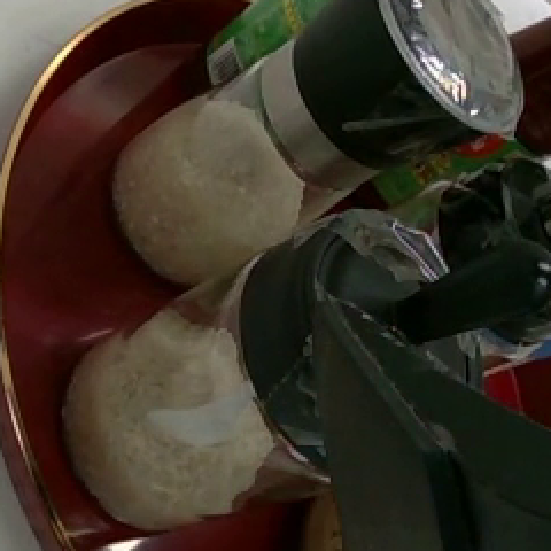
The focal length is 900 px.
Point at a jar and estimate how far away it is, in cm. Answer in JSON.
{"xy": [402, 72], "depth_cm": 22.6}
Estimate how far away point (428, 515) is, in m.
0.08
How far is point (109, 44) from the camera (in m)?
0.34
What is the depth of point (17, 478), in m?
0.25
